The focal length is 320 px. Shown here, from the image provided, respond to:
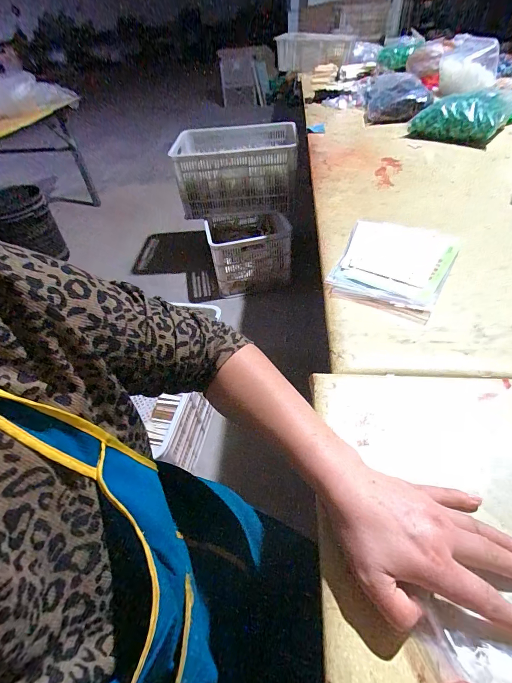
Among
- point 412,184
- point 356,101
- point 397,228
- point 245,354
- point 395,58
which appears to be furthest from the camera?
point 395,58

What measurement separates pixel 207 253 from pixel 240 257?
1.999 feet

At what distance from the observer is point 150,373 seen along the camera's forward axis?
0.312 m

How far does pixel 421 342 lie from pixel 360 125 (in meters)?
1.269

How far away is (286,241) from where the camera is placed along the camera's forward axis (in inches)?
63.11

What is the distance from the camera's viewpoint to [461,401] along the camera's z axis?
0.392 m

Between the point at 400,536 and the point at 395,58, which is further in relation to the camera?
the point at 395,58

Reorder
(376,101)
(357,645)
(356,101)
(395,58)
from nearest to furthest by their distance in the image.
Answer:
(357,645) < (376,101) < (356,101) < (395,58)

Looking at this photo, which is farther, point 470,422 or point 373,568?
point 470,422

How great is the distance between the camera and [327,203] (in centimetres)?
83.0

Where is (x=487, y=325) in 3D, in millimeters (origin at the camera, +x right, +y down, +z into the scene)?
(344, -23, 483)

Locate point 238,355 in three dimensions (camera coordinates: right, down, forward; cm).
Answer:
(-1.9, 1.6, 36.3)

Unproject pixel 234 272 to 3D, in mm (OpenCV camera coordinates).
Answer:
(-109, -352, 1666)

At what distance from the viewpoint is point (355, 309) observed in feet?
1.717

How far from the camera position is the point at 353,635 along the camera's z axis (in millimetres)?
258

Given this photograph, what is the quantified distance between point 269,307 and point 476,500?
5.035ft

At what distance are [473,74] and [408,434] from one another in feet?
5.893

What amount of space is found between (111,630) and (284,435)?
0.655 feet

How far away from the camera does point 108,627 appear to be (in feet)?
0.796

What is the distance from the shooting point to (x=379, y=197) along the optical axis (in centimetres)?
78.0

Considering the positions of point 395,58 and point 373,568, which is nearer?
point 373,568

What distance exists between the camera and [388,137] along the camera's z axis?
3.584 ft

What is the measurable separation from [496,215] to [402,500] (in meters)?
0.685
